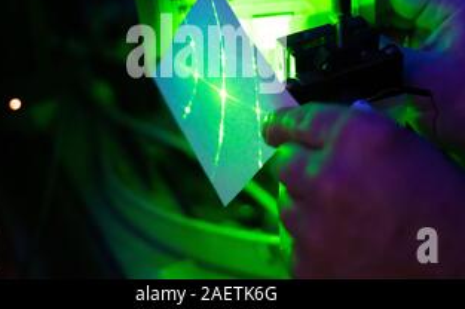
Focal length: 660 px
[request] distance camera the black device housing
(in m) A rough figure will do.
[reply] Approximately 0.42m.
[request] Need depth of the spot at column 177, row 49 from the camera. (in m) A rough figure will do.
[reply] Approximately 0.46m.
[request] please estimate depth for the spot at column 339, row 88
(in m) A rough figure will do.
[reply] Approximately 0.42m.
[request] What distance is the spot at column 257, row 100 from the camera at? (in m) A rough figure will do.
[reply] Approximately 0.43m.
